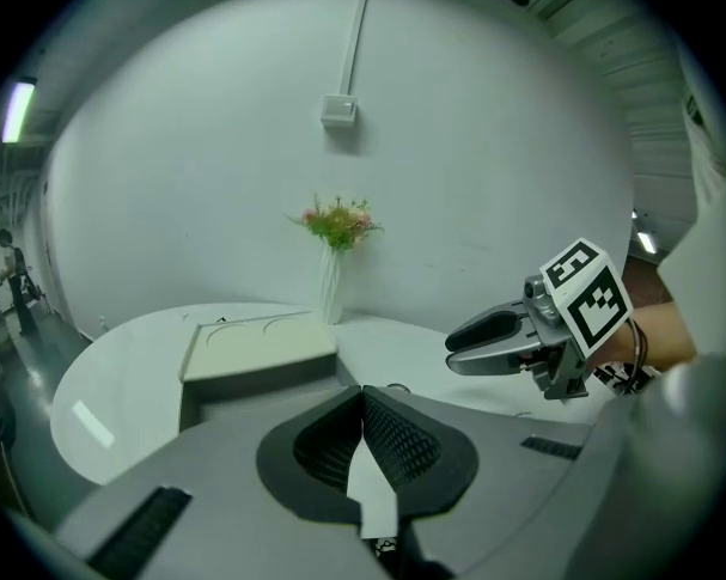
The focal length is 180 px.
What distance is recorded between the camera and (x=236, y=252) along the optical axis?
1.629 ft

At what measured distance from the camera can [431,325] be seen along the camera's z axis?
0.614m

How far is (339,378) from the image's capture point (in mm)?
290

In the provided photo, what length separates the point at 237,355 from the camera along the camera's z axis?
0.769 ft

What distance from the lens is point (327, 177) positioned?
44.0cm

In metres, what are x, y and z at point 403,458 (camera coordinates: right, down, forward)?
(0.019, 0.076, 0.063)

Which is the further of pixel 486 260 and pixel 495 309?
pixel 486 260

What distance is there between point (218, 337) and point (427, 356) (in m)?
0.439

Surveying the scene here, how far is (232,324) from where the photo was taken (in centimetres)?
29.7

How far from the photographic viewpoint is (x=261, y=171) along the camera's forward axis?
1.377 ft

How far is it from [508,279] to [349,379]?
2.190 feet

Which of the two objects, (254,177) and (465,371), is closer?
(465,371)

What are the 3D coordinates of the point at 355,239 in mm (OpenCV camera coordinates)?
(-16, -114, 403)

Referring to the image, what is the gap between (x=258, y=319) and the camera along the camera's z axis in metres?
0.329

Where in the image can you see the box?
(262,352)

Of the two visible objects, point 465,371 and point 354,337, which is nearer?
point 465,371

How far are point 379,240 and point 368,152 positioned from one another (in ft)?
0.813

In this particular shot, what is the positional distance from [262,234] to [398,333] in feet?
1.615
